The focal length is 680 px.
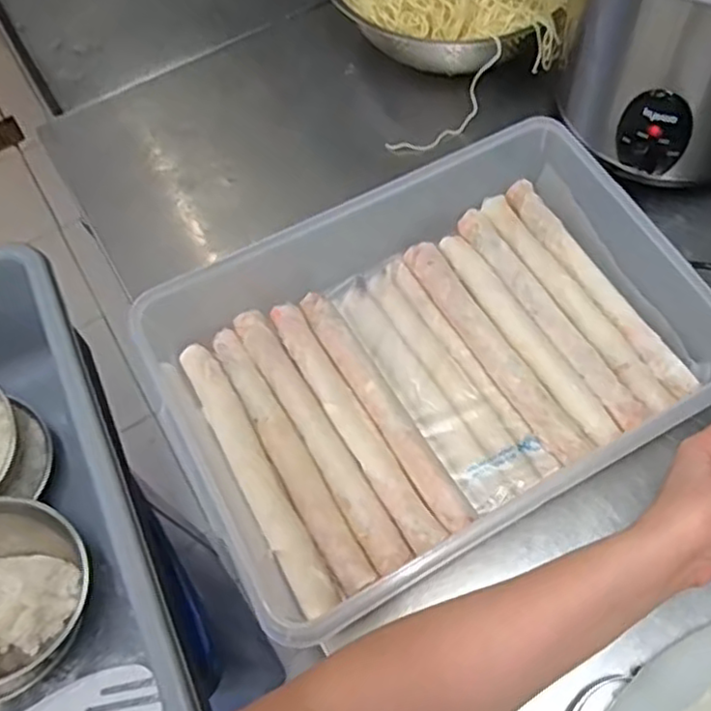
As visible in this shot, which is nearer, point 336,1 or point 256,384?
point 256,384

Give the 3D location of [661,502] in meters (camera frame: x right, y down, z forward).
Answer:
(0.177, 0.085, 0.366)

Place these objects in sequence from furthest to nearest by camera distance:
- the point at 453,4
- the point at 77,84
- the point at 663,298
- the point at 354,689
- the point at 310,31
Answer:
1. the point at 77,84
2. the point at 310,31
3. the point at 453,4
4. the point at 663,298
5. the point at 354,689

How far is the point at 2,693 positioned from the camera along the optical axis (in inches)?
25.91

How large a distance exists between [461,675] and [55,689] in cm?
55.2

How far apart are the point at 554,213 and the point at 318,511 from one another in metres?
0.312

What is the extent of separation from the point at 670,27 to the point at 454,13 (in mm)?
212

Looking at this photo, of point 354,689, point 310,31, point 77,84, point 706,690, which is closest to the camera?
point 354,689

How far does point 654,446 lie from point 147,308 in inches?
14.82

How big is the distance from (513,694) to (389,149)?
50.1 cm

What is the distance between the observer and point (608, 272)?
52.4 centimetres

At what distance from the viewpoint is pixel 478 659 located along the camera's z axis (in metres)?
0.331

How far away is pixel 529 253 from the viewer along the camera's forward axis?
543mm

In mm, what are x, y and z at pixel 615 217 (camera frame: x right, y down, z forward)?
(199, -105, 501)

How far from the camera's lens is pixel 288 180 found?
26.94 inches

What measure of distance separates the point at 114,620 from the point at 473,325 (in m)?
0.504

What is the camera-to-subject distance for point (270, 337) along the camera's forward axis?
0.530m

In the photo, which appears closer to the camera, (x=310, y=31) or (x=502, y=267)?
(x=502, y=267)

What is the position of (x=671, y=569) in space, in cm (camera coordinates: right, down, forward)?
(17.2, 11.6, 34.1)

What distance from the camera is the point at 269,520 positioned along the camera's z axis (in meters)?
0.465

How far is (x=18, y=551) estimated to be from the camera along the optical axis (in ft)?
2.391

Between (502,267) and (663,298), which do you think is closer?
(663,298)

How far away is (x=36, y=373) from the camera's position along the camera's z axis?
2.950ft
